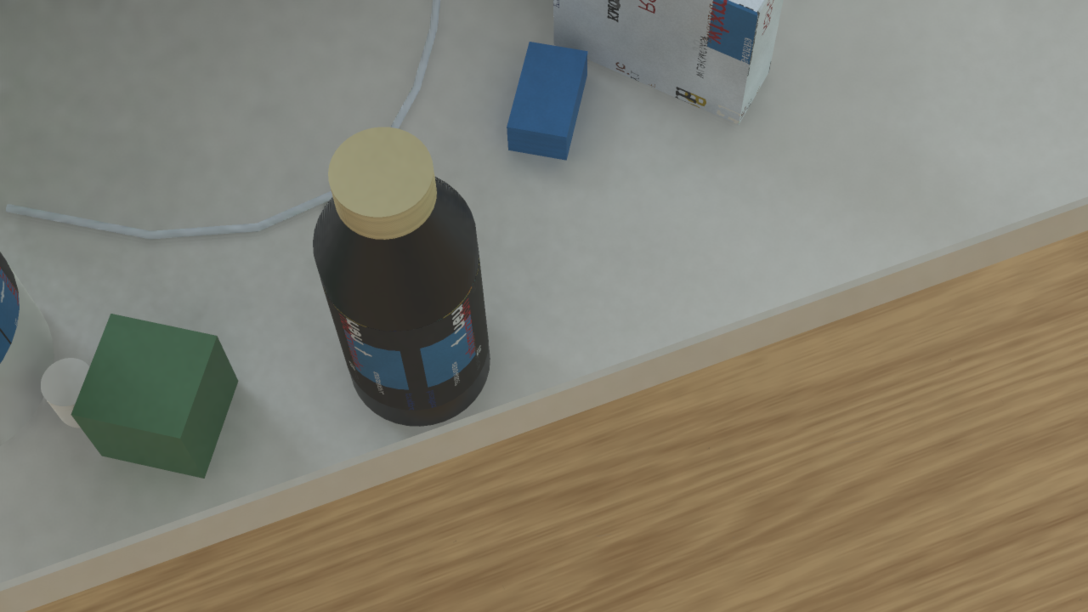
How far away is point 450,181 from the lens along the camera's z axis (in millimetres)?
599

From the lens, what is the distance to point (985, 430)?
1343 mm

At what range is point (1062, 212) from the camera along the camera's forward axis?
0.591 metres

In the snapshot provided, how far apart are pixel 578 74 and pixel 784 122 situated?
3.23 inches

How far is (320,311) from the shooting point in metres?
0.576

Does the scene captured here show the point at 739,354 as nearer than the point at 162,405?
No

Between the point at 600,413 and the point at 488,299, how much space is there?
787 millimetres

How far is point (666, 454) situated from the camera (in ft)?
4.388

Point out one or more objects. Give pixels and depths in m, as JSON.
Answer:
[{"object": "cube", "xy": [156, 395], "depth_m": 0.520}]

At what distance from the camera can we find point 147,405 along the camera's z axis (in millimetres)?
519

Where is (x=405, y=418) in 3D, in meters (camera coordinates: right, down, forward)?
(-0.048, 0.039, 0.549)

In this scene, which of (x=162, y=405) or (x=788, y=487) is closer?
(x=162, y=405)

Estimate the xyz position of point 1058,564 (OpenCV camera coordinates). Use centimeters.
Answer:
(42.1, 21.2, 129.0)

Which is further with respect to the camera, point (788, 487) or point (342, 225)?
point (788, 487)

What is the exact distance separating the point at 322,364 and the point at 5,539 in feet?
0.404

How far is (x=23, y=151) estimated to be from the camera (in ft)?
1.995

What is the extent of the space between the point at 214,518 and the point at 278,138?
153mm

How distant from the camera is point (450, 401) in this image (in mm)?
543
